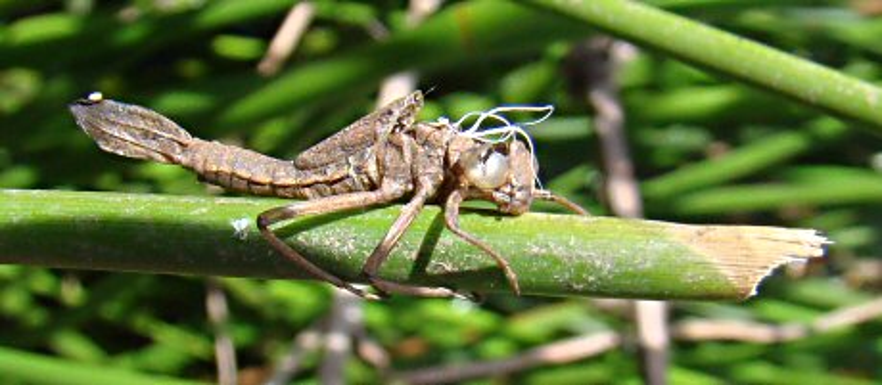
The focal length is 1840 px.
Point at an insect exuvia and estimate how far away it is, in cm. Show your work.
Pixel: (348, 173)
Endpoints: (79, 123), (581, 211)
Size in pixels = sqrt((581 - 79)^2 + (211 - 123)^2) = 510 px
Real size: about 2.4 cm
Distance = focal length * real size / size in pixels = 1840 * 2.4 / 510 = 8.7 cm
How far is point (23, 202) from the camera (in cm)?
7.3
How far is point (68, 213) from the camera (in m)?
0.072
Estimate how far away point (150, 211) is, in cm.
7.2
